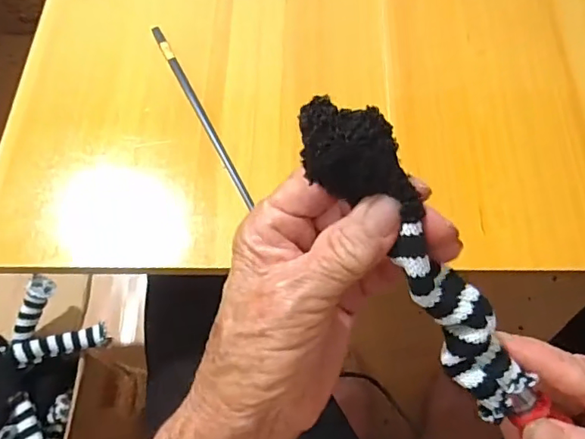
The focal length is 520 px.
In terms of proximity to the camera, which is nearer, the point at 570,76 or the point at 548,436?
the point at 548,436

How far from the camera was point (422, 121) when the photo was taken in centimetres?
40.4

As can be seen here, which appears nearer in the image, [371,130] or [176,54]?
[371,130]

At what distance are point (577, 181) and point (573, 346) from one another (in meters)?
0.282

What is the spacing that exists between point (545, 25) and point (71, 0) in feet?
1.377

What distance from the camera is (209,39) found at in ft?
1.477

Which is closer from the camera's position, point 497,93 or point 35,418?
point 497,93

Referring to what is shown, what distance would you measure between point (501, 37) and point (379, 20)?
0.107 meters

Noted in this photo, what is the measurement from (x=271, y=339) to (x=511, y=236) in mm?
236

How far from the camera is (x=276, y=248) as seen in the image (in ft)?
0.713

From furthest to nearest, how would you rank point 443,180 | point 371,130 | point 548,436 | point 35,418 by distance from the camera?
point 35,418 → point 443,180 → point 548,436 → point 371,130

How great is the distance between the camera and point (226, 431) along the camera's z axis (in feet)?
0.684

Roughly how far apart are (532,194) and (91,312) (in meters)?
0.495

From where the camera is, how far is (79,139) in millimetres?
409

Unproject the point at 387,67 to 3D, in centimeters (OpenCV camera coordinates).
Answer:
(8.1, -12.8, 42.9)

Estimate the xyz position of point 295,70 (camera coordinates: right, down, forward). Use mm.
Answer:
(3, -125, 434)

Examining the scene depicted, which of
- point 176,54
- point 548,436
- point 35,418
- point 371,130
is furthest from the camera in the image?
point 35,418

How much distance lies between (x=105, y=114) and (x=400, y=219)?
305 millimetres

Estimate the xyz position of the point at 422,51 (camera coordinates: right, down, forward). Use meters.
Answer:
(0.112, -0.144, 0.433)

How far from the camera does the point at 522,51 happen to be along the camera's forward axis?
1.402 ft

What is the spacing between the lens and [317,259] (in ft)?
0.651

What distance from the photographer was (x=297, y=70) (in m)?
0.433

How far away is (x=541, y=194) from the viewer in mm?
373
